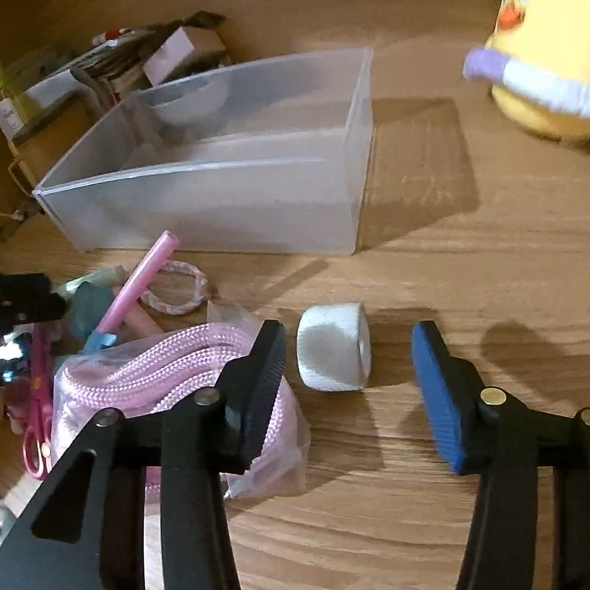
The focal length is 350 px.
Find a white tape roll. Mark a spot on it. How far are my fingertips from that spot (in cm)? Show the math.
Where the fingertips would meet: pixel (348, 341), depth ≈ 12.9 cm
White tape roll: pixel (332, 334), depth ≈ 13.1 cm
Forward = object depth - fingertip depth = 13.1 - 12.9 = 0.2 cm
Right of the fingertips ≈ -0.6 cm
Down from the fingertips ≈ -0.2 cm
Distance = sqrt(forward^2 + right^2 + down^2) = sqrt(0.2^2 + (-0.6)^2 + (-0.2)^2) = 0.7 cm
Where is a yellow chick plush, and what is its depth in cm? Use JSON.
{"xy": [570, 38], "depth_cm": 16.6}
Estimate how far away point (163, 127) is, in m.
0.329
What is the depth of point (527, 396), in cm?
13.1
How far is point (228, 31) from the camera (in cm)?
34.0
